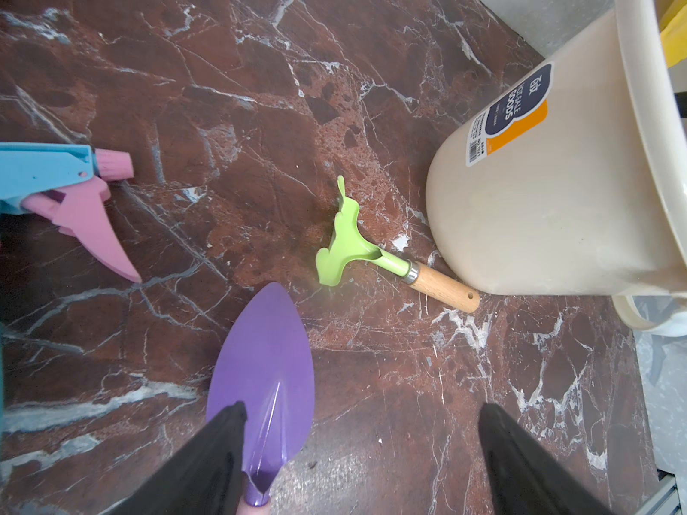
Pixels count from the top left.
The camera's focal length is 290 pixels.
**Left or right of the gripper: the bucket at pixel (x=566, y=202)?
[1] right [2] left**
1

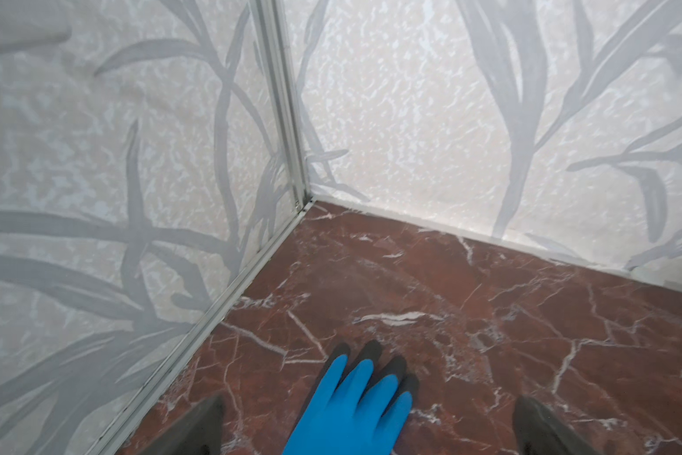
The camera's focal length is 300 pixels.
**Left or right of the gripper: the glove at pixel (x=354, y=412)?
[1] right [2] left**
2

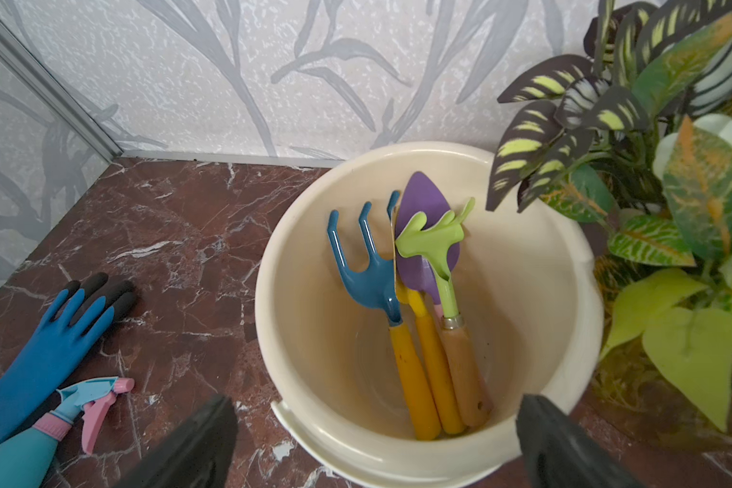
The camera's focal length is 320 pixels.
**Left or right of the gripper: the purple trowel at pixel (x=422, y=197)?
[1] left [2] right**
2

